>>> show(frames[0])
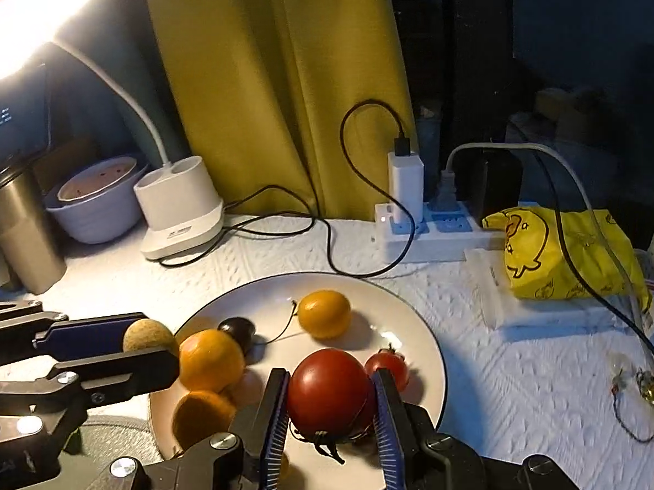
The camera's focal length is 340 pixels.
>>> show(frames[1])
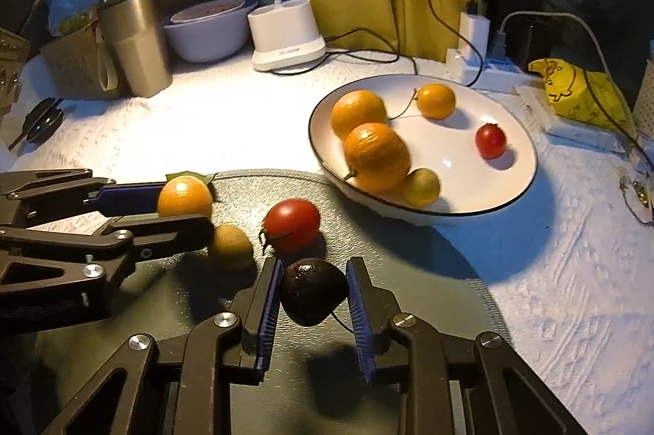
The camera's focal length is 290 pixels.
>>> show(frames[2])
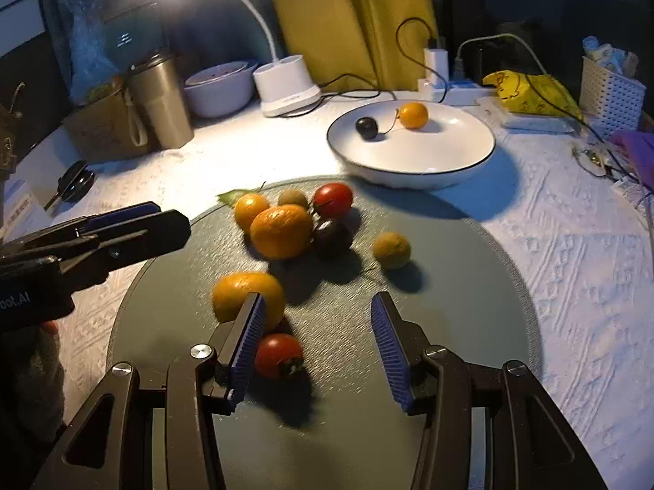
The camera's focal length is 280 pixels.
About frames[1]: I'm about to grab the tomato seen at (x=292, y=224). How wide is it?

3.2 centimeters.

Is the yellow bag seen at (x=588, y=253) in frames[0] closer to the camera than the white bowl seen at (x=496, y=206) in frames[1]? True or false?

False.

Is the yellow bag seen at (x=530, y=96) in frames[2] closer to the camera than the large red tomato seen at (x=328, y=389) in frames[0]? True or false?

False.

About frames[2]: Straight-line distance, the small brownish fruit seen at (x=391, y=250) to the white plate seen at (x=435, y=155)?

14.9 centimeters.

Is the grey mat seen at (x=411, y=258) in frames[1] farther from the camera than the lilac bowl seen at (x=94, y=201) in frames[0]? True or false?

False.

